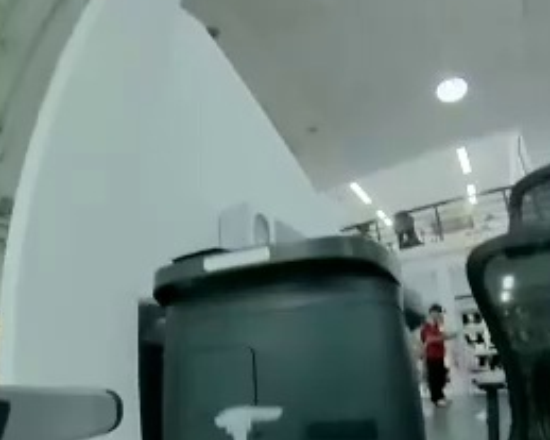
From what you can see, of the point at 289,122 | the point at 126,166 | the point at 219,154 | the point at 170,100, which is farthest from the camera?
the point at 289,122

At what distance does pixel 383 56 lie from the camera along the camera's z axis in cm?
453.6

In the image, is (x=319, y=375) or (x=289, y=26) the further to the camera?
(x=289, y=26)

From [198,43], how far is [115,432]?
2788 mm

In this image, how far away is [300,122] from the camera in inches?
226.39

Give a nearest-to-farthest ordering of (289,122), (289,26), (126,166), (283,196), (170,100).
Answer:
(126,166)
(170,100)
(283,196)
(289,26)
(289,122)

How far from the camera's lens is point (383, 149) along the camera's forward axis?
594.7 centimetres

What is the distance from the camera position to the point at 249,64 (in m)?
5.006

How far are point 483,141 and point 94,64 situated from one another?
6.256m

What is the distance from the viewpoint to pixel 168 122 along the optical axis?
77.96 inches

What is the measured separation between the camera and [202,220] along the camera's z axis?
1979 mm

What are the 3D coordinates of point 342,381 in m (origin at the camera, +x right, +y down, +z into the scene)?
(0.107, 0.255, 0.458)

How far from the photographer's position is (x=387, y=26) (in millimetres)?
4147

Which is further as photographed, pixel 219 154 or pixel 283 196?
pixel 283 196

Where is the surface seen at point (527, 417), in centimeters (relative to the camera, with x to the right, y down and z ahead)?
(54.7, 39.9, 47.4)

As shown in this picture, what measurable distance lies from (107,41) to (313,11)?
428.3cm

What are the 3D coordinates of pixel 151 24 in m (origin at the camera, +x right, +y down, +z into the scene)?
(-0.359, -0.579, 0.895)

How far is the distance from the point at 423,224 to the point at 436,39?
3.059 meters

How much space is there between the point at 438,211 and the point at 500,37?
9.653 ft

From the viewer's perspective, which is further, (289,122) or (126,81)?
(289,122)

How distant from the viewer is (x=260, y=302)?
56.0 centimetres

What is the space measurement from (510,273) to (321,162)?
19.777 ft

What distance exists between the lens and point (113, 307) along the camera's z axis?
22.60 inches
